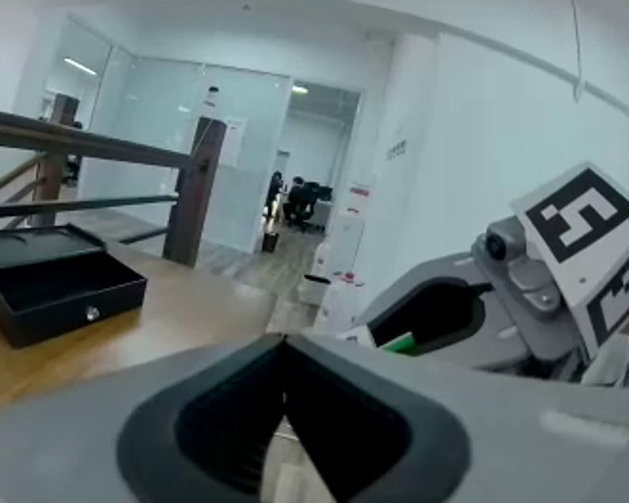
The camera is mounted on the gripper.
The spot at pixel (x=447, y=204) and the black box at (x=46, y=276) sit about 170 cm from each other.
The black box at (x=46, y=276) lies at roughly 37 cm from the camera.
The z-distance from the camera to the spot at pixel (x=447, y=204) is 154 cm.
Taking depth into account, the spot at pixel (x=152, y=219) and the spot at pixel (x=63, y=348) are 344 cm apart.
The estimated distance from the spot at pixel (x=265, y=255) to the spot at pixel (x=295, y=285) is 93 cm.
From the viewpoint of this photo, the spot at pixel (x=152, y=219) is 325 cm away.
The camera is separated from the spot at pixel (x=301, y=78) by 289 cm.
